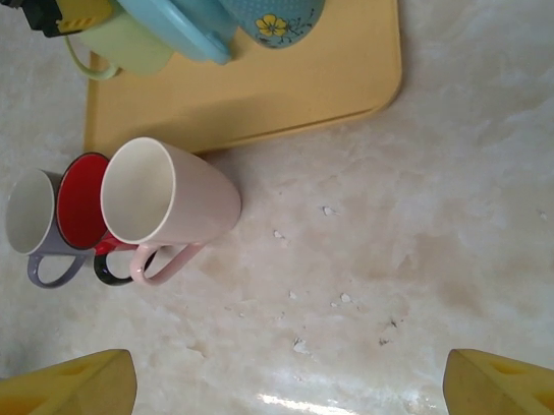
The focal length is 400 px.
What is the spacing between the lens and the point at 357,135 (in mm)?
331

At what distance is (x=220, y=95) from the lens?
40.8cm

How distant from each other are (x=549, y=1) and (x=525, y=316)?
0.217 meters

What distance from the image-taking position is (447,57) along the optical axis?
0.995 feet

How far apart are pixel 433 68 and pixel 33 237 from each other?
425 mm

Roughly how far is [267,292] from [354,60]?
21.3 cm

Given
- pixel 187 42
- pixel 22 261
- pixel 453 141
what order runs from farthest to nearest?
pixel 22 261 → pixel 187 42 → pixel 453 141

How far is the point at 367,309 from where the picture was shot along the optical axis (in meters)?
0.308

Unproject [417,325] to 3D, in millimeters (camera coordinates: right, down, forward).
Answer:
(103, 87, 288)

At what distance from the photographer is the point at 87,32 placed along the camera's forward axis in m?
0.392

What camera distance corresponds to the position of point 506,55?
0.927 ft

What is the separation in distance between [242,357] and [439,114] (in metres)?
0.263

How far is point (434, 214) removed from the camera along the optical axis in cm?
29.3

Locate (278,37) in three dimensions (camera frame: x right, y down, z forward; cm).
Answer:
(0.2, -15.2, 36.0)

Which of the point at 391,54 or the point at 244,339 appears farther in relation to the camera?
the point at 244,339

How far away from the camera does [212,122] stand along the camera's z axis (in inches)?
16.06

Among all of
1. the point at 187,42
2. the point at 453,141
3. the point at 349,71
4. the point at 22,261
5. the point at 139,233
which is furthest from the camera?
the point at 22,261

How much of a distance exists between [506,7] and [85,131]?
0.453m

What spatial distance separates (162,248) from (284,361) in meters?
0.178

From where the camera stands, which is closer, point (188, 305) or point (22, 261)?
point (188, 305)

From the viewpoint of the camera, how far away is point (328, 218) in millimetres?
335

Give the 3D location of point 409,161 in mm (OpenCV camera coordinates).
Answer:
(103, -36, 307)

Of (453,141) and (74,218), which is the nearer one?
(453,141)
